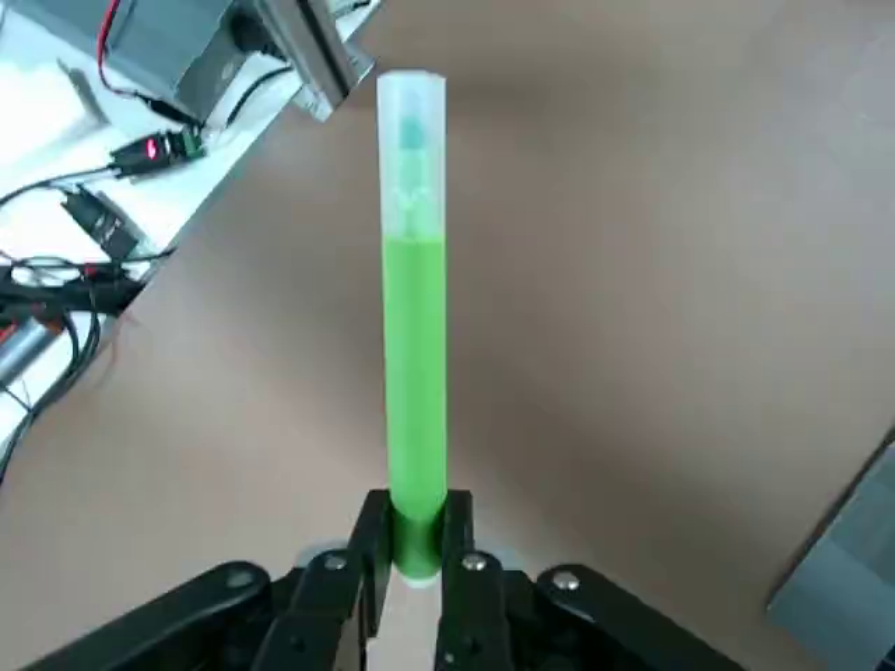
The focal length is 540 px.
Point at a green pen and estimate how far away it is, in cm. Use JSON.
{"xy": [409, 97], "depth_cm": 11.4}
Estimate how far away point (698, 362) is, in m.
0.47
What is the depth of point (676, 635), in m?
0.09
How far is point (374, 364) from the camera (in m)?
0.49
